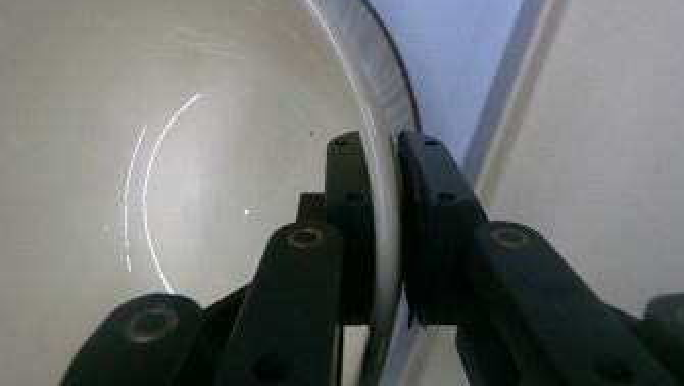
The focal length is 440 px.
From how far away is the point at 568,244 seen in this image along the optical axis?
0.535ft

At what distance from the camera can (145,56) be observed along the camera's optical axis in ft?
0.418

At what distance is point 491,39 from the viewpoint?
0.168 m

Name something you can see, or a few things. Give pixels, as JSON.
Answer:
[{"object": "cream bowl", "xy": [123, 150]}]

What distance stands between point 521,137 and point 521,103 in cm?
1.3

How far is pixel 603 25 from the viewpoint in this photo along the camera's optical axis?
6.13 inches

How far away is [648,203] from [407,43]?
0.107m

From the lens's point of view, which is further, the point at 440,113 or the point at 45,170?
the point at 440,113

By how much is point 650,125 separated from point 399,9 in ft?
0.336

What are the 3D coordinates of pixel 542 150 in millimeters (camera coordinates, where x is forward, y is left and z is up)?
(164, -75, 16)

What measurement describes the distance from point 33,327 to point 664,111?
8.97 inches

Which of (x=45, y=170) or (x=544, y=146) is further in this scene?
(x=544, y=146)

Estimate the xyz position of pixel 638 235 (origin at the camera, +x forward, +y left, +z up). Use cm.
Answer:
(15.7, -10.7, -1.6)

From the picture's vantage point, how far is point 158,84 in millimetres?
133

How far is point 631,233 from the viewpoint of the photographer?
0.516 feet

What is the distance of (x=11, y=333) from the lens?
14.8cm

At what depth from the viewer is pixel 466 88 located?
17.2 cm
